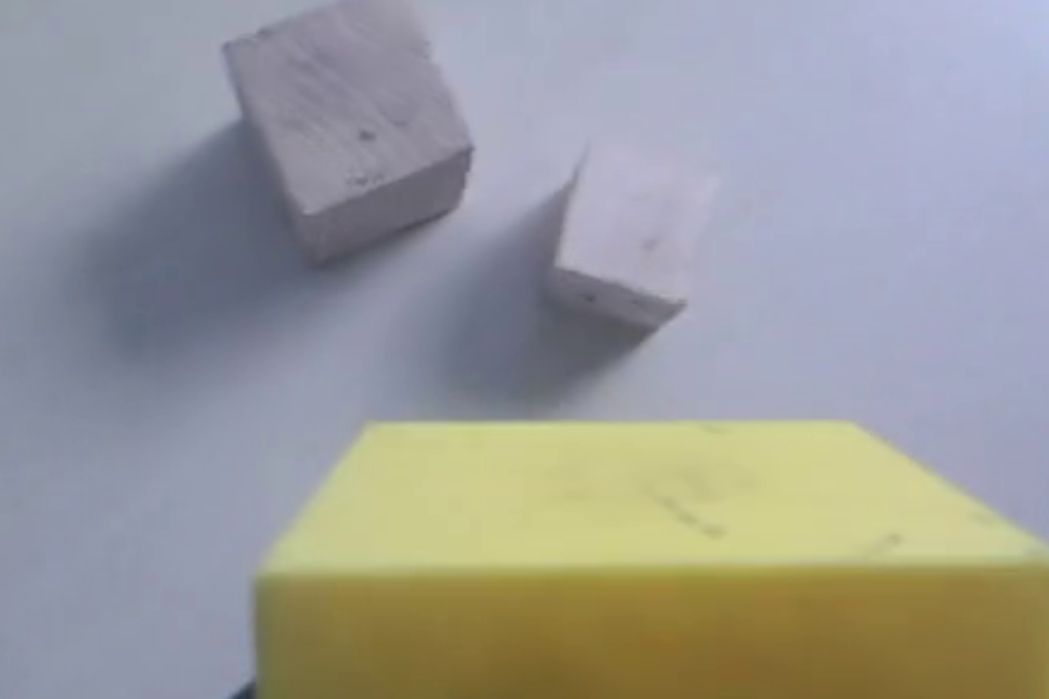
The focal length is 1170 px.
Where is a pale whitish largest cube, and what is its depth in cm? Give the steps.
Location: (348, 106)
Edge pixels: (307, 12), (403, 229)
Size in the image = √((403 - 307)² + (229 - 12)²) = 237 px
Actual size ≈ 6.4 cm
Depth = focal length × actual size / size in the image = 1170 × 6.4 / 237 = 31.6 cm
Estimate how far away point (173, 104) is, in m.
0.347
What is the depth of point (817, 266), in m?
0.389
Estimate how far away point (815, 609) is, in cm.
8.8
